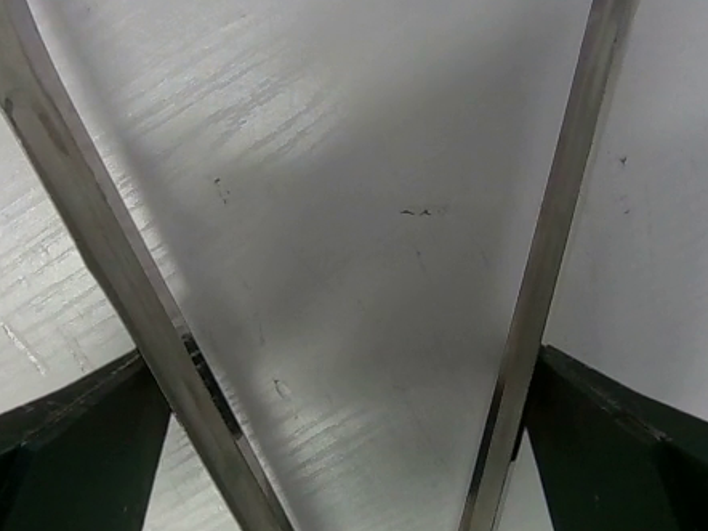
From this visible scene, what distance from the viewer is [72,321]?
0.149 meters

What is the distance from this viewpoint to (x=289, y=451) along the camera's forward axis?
0.159m

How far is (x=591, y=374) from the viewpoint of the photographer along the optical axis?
0.119 meters

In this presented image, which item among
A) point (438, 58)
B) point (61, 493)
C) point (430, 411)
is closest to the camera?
point (61, 493)

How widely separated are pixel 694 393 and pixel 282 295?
105mm

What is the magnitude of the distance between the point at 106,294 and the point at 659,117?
132 millimetres

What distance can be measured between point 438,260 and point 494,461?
0.181ft

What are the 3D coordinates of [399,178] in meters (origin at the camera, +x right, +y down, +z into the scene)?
(0.010, -0.019, 0.142)

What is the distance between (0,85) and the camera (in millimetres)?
135

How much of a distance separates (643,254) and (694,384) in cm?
3.7

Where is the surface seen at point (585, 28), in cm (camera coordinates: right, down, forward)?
(4.9, -5.0, 13.4)

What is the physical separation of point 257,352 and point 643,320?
9.3 centimetres

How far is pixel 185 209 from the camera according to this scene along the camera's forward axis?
0.468ft

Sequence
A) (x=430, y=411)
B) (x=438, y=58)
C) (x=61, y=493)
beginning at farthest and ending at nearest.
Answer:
(x=430, y=411) > (x=438, y=58) > (x=61, y=493)

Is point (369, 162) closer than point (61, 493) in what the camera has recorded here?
No

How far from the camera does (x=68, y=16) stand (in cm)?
13.1

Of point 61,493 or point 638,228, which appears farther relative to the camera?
point 638,228

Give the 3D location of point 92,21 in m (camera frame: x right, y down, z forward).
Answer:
(-0.055, -0.051, 0.132)

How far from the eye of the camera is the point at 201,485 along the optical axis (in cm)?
16.1

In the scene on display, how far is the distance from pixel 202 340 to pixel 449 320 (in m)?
0.059

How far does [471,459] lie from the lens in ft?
0.527

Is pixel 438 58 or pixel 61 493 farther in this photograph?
pixel 438 58

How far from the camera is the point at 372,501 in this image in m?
0.163
